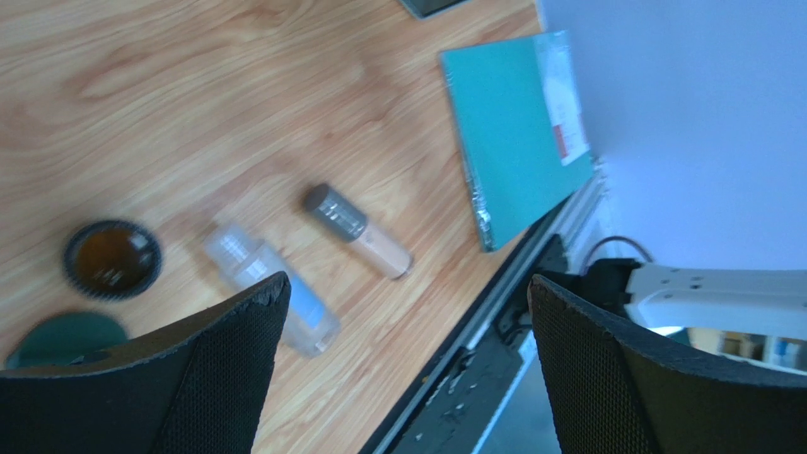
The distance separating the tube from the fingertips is 7.7 inches.
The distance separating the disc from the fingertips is 8.4 inches.
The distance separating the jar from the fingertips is 6.9 inches.
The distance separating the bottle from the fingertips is 6.4 inches.
